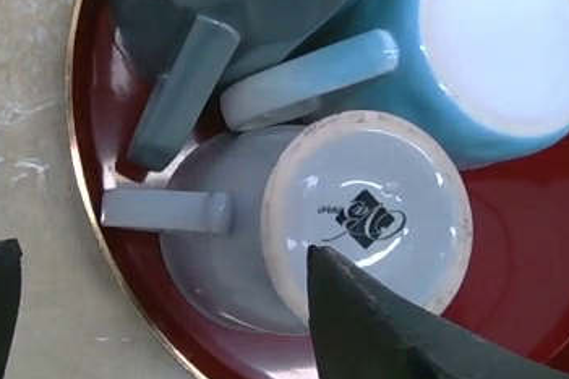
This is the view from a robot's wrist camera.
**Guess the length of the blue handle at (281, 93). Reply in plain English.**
The true length of the blue handle at (281, 93), not its pixel size, is 68 mm.

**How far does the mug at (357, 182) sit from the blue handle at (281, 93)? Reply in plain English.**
A straight line from the blue handle at (281, 93) to the mug at (357, 182) would be 49 mm long.

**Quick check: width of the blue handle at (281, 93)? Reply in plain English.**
The blue handle at (281, 93) is roughly 17 mm across.

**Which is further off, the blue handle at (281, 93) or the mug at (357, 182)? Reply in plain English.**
Of the blue handle at (281, 93) and the mug at (357, 182), the more remote from the camera is the blue handle.

